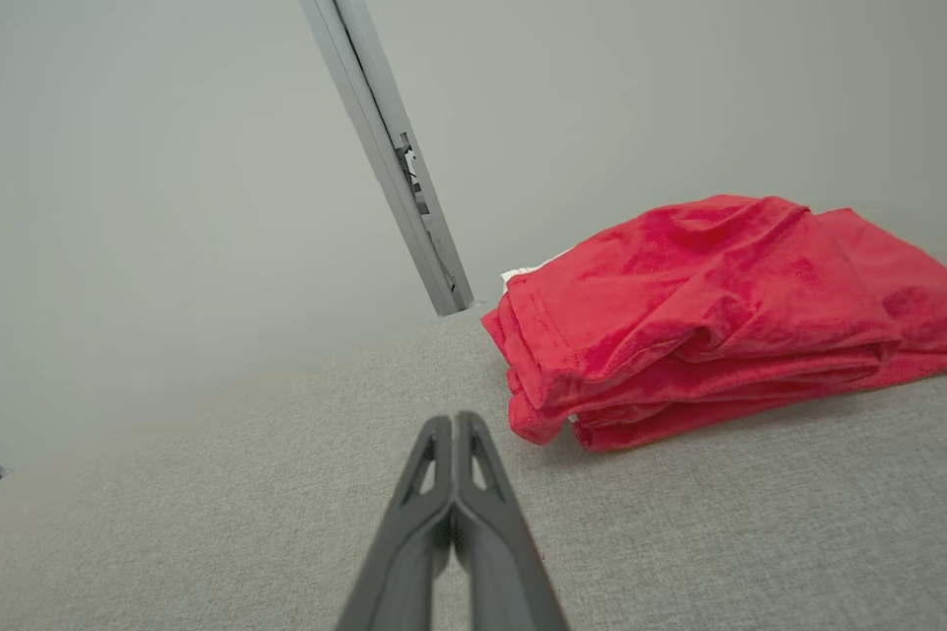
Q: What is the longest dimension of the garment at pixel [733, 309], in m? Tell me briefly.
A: Tip to tip, the garment at pixel [733, 309] measures about 0.237 metres.
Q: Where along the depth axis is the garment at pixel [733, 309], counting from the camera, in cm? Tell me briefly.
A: The camera is separated from the garment at pixel [733, 309] by 22.2 centimetres.
